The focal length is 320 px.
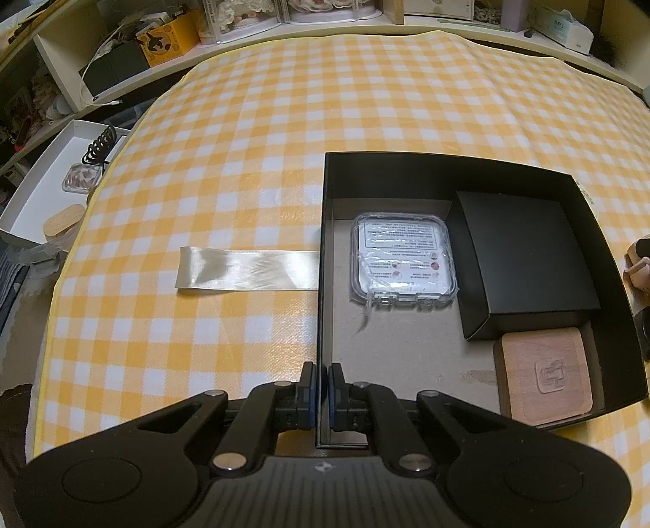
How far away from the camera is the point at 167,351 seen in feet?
0.662

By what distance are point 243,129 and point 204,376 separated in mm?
259

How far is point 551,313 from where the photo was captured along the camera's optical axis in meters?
0.160

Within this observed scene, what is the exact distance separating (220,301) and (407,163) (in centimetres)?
16.2

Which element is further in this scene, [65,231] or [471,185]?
[65,231]

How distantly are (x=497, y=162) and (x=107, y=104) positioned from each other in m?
0.714

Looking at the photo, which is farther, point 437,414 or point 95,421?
point 95,421

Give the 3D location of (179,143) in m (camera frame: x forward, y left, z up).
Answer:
(0.321, 0.167, 0.145)

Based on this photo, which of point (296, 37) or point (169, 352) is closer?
point (169, 352)

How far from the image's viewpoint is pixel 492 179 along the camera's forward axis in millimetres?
202

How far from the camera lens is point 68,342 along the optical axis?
0.204 m

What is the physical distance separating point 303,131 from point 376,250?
162mm

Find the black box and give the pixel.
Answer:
(328,174)

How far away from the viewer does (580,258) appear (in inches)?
6.91

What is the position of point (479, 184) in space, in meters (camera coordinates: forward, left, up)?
(0.207, -0.112, 0.060)

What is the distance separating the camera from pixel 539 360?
0.547ft

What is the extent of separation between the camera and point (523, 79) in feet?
1.185

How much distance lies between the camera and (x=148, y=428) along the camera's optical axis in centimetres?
6.5
